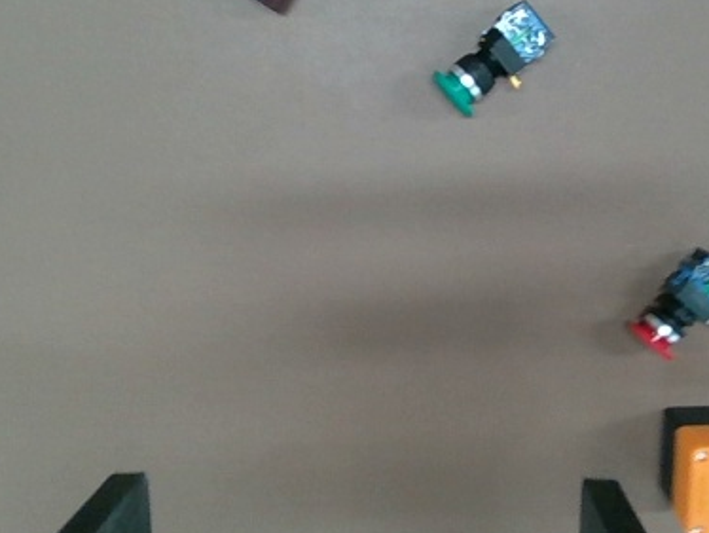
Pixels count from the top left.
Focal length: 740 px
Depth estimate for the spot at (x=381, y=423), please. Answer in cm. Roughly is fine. around 57 cm
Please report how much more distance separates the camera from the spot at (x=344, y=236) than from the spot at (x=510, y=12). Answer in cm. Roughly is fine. around 7 cm
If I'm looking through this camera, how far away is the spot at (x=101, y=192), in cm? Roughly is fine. around 54 cm
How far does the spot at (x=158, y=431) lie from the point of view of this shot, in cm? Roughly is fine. around 58 cm
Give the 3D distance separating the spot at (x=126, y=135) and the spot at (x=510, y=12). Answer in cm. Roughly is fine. around 28 cm
